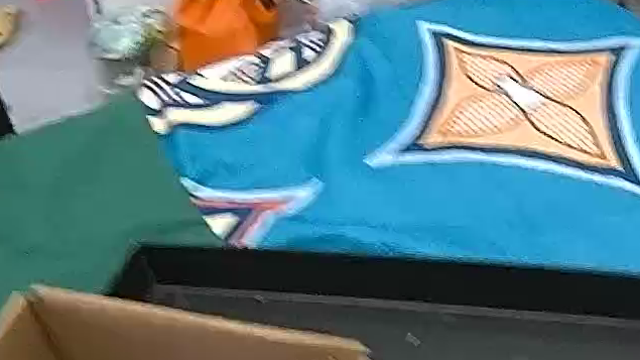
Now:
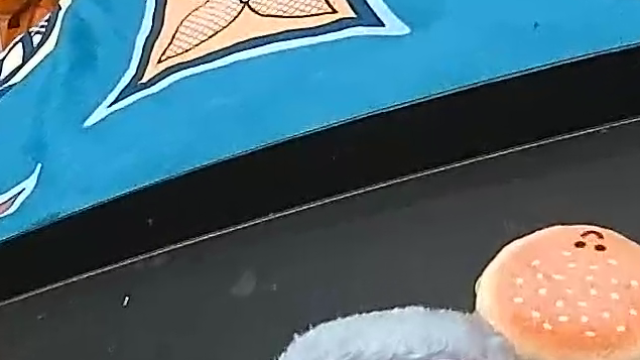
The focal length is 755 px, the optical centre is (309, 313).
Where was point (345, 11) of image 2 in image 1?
[611, 159]
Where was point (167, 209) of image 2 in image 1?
[474, 282]
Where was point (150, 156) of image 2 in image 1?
[435, 220]
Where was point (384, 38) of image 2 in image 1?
out of view
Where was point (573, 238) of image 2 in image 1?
out of view
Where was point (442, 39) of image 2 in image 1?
out of view
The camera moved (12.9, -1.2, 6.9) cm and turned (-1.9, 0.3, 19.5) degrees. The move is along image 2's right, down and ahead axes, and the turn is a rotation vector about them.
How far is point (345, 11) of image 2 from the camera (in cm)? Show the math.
Match in image 1: (611, 159)
Lens distortion: too large to triangulate
Estimated depth ≈ 38.4 cm
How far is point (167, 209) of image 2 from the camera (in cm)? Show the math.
Match in image 1: (474, 282)
Lens distortion: small
With the camera's turn undone = (474, 282) rotated by (1.9, -0.3, -19.5) degrees = (446, 205)
Shift in x = 446 − 167 = 279 px
Pixels from centre = 446 − 309 = 137 px
Depth = (focal length × move right − pixels from centre × move ahead) ÷ shift = (755 × 12.9 − 137 × 6.9) ÷ 279 = (9739.5 − 945.3) ÷ 279 = 8794.2 ÷ 279 = 31.5 cm
